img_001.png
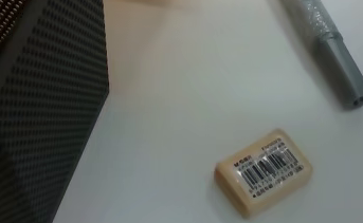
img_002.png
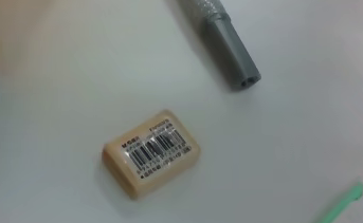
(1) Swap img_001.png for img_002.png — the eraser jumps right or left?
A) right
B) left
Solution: B)
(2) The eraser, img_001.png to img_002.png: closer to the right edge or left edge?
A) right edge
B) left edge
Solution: B)
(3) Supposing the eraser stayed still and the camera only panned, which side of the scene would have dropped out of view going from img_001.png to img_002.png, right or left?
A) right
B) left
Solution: B)
